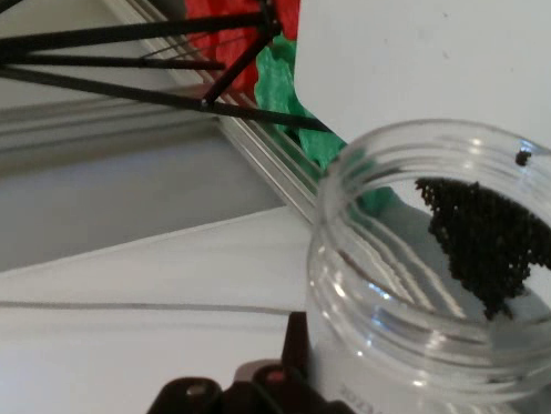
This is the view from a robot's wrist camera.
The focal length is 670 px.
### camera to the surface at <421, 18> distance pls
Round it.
About 0.66 metres.

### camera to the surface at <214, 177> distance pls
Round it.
About 1.12 metres.

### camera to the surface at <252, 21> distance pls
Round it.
About 1.01 metres.

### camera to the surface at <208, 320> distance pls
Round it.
About 0.85 metres.

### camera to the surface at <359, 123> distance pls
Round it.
About 0.80 metres.

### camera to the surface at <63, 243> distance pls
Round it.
About 0.95 metres.

